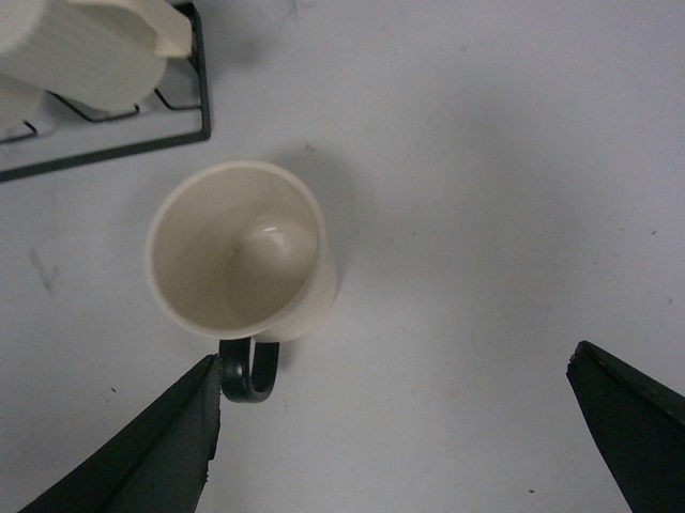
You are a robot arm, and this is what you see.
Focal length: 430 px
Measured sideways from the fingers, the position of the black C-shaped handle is 0.06 m to the left.
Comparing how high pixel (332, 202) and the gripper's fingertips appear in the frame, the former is higher.
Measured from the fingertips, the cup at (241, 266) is 0.21 m away.
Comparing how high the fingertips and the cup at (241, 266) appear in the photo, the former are lower.
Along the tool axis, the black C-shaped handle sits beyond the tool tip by 0.08 m.
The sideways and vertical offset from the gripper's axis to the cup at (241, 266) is 0.08 m to the left and 0.08 m down.
